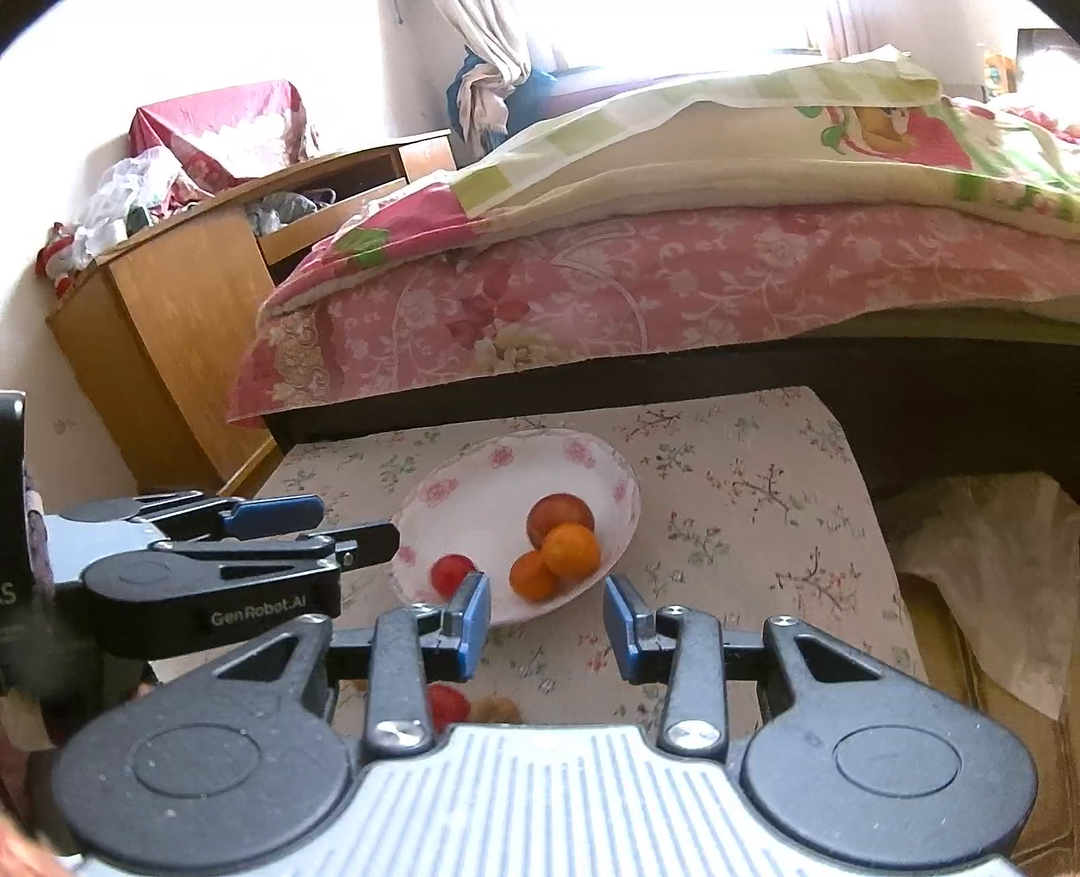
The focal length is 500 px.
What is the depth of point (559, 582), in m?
0.301
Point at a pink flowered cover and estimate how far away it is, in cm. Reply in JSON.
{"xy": [717, 275], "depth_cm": 36.1}
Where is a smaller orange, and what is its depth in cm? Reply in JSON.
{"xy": [534, 583], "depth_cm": 29.5}
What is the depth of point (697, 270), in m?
0.365
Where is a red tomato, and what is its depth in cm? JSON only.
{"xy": [447, 704], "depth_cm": 24.9}
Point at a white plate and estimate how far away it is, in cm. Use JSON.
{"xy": [470, 510], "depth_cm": 38.6}
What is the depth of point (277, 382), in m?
0.516
